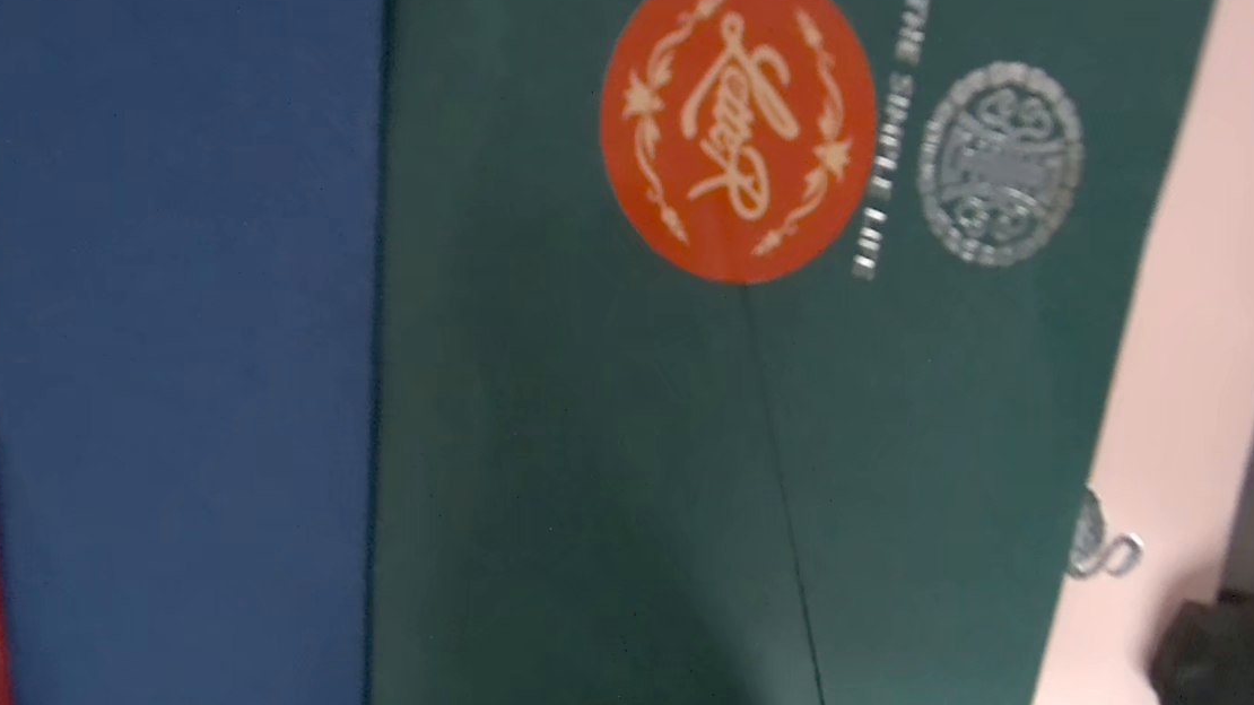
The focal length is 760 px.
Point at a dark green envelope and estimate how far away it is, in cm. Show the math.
Position in the image: (715, 494)
Edges: (384, 313), (1092, 442)
Apparent span = √((1092 − 384)² + (442 − 313)²) = 720 px
Physical span ≈ 9.2 cm
Depth = focal length × physical span ÷ apparent span = 760 × 9.2 ÷ 720 = 9.7 cm
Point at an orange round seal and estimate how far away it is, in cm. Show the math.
Position in the image: (738, 112)
Edges: (602, 100), (874, 139)
Apparent span = √((874 − 602)² + (139 − 100)²) = 275 px
Physical span ≈ 3.1 cm
Depth = focal length × physical span ÷ apparent span = 760 × 3.1 ÷ 275 = 8.6 cm
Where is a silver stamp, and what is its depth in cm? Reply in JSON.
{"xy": [1001, 136], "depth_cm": 9.2}
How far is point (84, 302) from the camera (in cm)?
7.6
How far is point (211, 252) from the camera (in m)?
0.078
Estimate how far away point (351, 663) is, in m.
0.091
